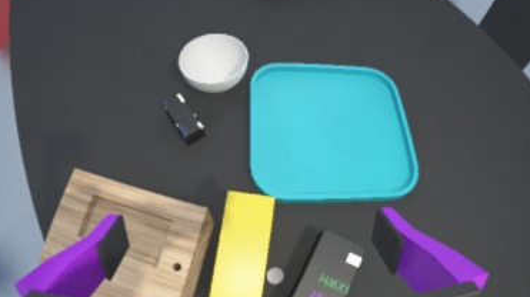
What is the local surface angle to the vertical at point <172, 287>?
around 90°

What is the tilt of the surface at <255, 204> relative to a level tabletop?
around 0°

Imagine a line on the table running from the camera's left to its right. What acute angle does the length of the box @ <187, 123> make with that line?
around 54°

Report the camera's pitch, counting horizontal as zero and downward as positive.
around 63°

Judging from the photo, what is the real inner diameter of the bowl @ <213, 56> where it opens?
around 89 mm

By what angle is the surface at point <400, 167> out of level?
around 1°

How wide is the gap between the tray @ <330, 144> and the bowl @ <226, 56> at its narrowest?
around 15 mm

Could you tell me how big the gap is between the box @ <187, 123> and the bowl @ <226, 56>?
around 19 mm

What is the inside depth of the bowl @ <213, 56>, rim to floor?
around 48 mm

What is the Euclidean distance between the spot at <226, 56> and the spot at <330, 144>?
around 196 mm

